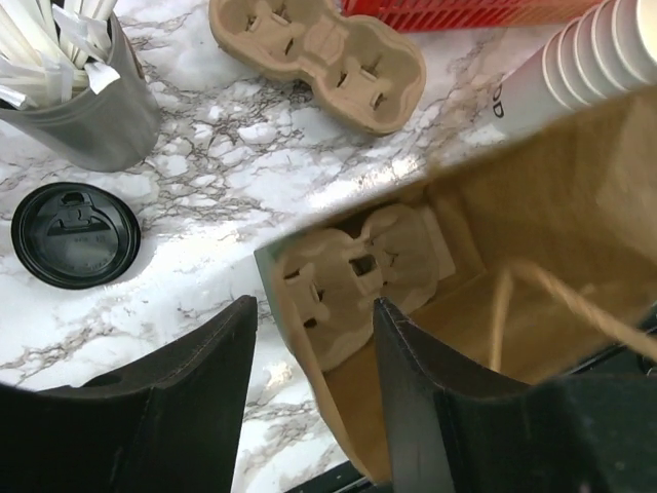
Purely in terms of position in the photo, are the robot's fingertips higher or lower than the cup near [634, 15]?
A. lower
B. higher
A. lower
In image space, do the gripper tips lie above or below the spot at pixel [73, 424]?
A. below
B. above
B. above
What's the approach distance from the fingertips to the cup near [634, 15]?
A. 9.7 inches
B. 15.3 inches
A. 9.7 inches
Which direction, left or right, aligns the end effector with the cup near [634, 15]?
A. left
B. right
B. right
